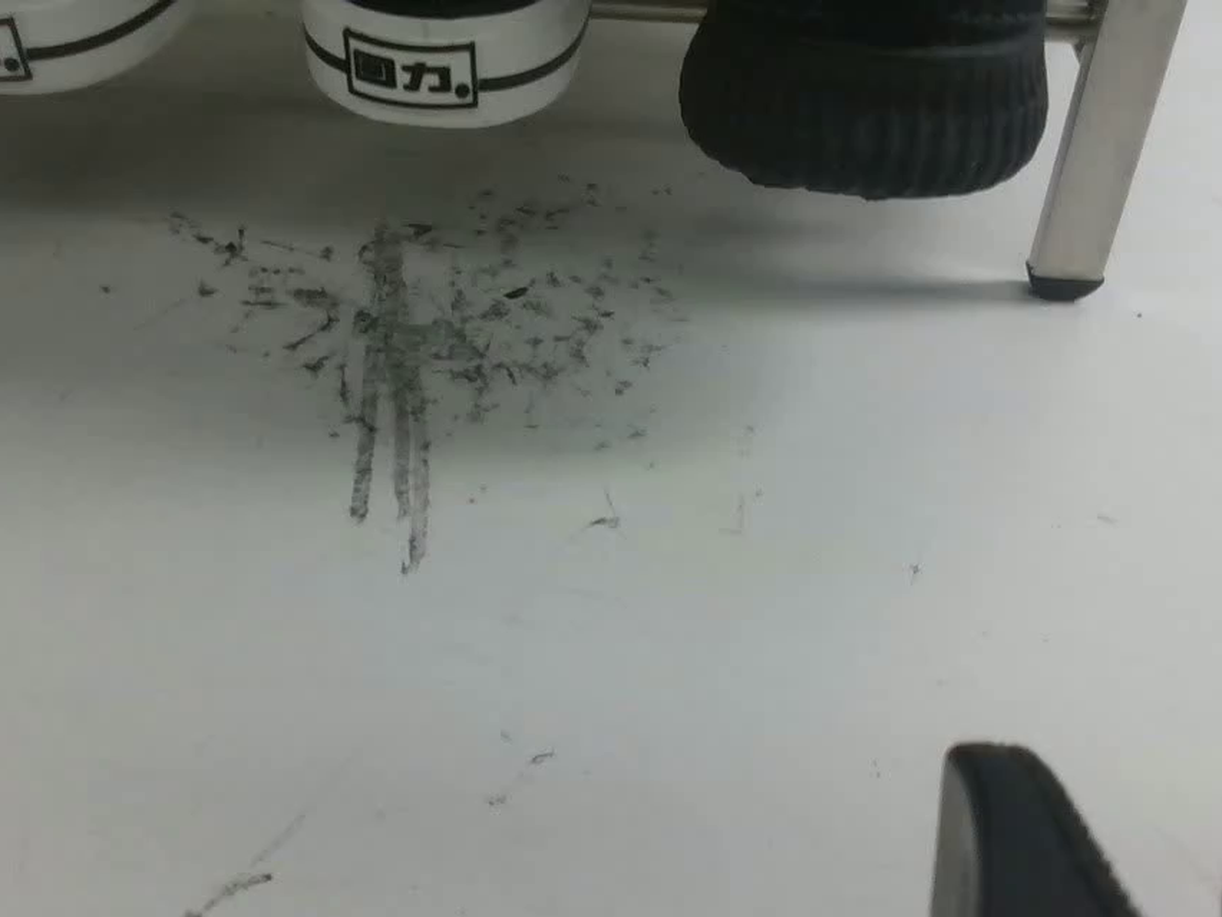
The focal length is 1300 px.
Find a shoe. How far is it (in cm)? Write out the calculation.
Pixel: (423, 62)
Endpoints: (309, 63), (575, 63)
Size in the image = 575 − 309 = 266 px
Real size ≈ 6.3 cm
Depth = focal length × real size / size in the image = 1300 × 6.3 / 266 = 30.8 cm
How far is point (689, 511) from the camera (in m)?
0.311
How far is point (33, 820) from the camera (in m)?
0.246
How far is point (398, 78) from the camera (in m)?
0.294
